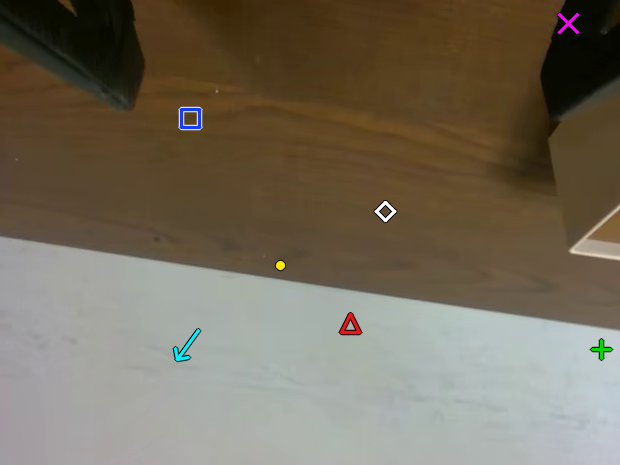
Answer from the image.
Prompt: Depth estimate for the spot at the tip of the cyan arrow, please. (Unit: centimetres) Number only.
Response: 55.6

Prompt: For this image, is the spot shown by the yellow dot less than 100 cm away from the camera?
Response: Yes.

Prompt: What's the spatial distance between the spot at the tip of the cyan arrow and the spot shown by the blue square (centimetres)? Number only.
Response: 33.3

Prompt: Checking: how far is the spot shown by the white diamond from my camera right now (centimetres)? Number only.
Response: 43.2

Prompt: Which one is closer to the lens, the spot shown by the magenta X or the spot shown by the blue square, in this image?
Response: spot shown by the magenta X

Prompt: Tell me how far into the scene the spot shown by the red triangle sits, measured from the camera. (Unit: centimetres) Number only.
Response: 59.1

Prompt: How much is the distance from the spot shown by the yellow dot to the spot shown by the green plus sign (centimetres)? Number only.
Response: 49.7

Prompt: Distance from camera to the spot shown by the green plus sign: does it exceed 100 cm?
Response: No.

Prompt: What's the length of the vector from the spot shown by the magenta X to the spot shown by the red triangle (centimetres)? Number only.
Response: 53.7

